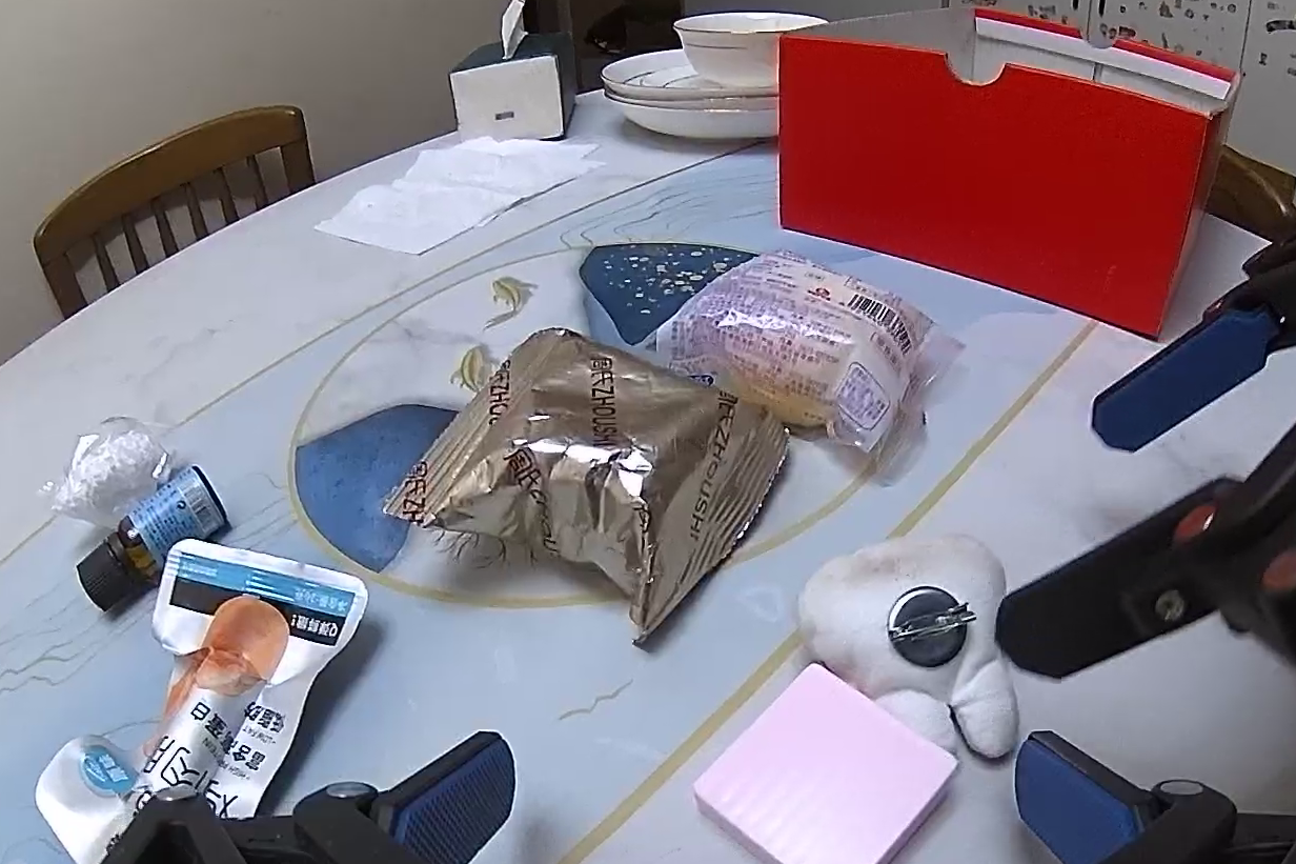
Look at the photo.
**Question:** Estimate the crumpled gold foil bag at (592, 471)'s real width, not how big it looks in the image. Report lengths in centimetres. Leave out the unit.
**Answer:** 9.1

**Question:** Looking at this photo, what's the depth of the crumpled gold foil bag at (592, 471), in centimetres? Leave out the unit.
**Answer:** 19.4

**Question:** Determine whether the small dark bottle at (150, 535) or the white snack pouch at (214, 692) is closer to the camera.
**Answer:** white snack pouch

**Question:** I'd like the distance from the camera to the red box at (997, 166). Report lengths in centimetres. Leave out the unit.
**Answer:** 31.7

